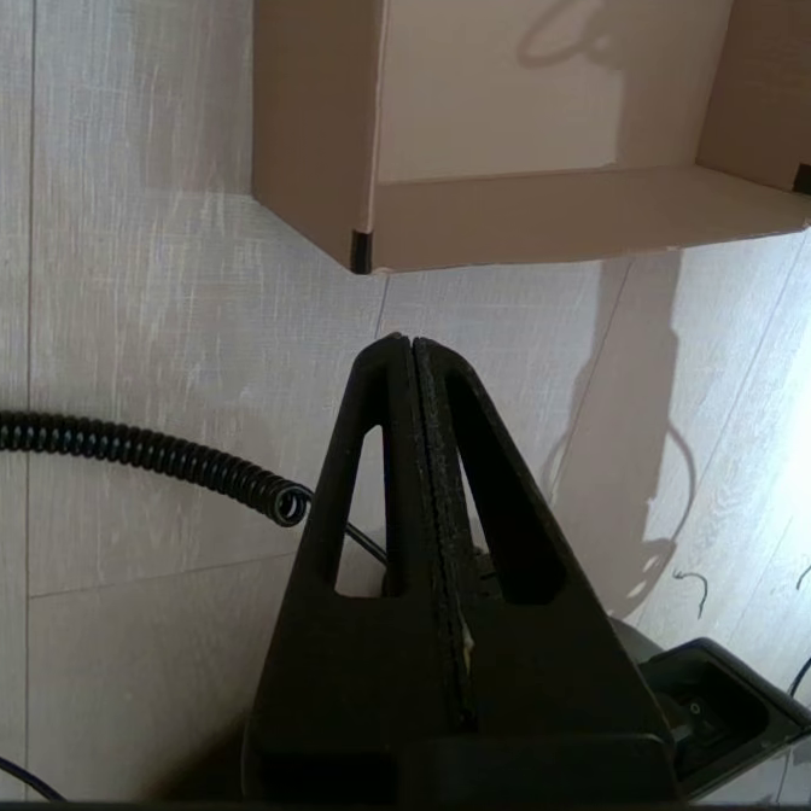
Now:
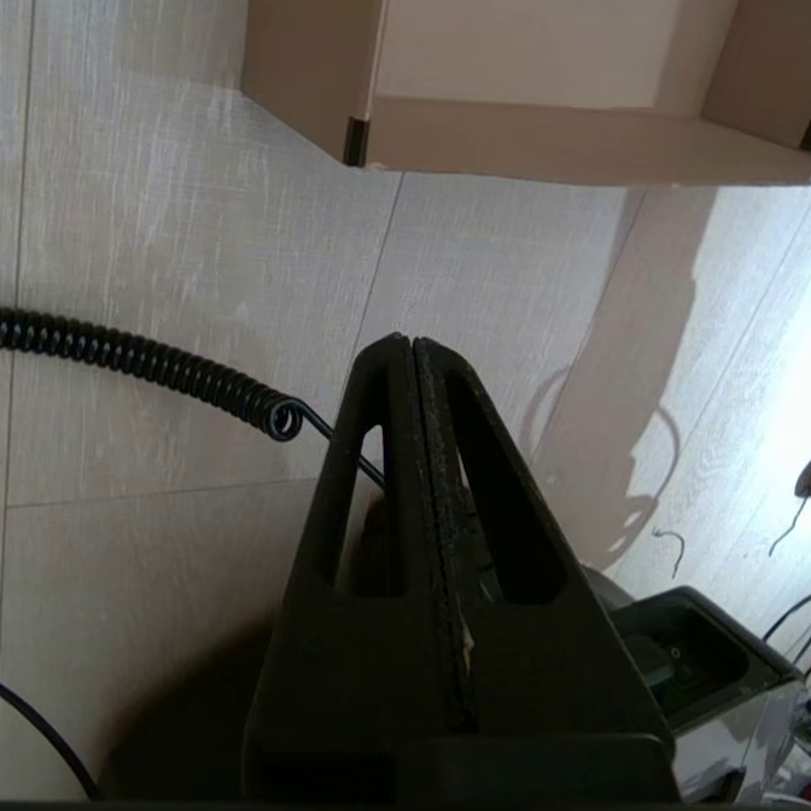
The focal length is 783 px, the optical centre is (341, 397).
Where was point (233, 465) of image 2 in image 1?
[246, 541]
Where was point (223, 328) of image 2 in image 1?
[229, 413]
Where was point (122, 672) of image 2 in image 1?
[149, 750]
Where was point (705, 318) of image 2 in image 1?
[706, 363]
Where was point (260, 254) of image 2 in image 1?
[259, 340]
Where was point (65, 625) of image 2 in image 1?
[90, 708]
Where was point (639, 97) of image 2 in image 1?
[618, 162]
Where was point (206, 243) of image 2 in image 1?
[207, 335]
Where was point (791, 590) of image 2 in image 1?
out of view
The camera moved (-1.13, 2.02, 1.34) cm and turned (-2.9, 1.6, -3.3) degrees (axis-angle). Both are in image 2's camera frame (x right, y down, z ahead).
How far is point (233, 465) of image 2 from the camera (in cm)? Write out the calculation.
Match in image 1: (246, 541)
Lens distortion: small
With the camera's turn undone = (246, 541) rotated by (2.9, -1.6, 3.3) degrees = (218, 495)
Shift in y = 495 - 465 = 30 px
Pixels from centre = 495 - 397 = 98 px
Depth = (focal length * move down - pixels from centre * move ahead) / shift = (783 * 2.02 - 98 * 1.34) / 30 = (1581.66 - 131.32) / 30 = 1450.34 / 30 = 48.3 cm
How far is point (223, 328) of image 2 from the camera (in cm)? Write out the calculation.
Match in image 1: (229, 413)
Lens distortion: small
With the camera's turn undone = (229, 413) rotated by (2.9, -1.6, 3.3) degrees = (207, 366)
Shift in y = 366 - 328 = 38 px
Pixels from centre = 366 - 397 = -31 px
Depth = (focal length * move down - pixels from centre * move ahead) / shift = (783 * 2.02 - (-31) * 1.34) / 38 = (1581.66 - (-41.54)) / 38 = 1623.2 / 38 = 42.7 cm
